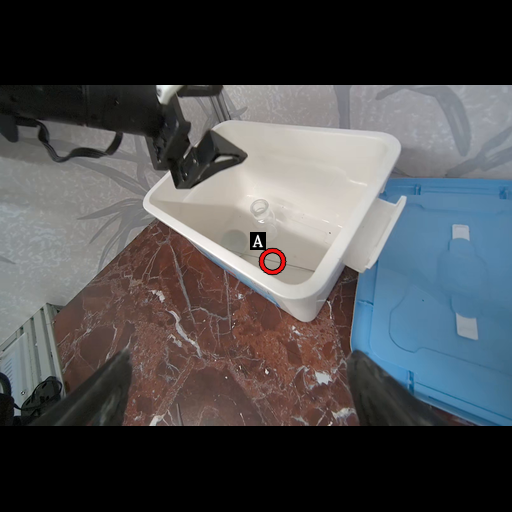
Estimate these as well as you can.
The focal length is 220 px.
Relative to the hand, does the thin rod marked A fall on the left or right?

Right

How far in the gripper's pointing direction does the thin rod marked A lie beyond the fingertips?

29.3cm

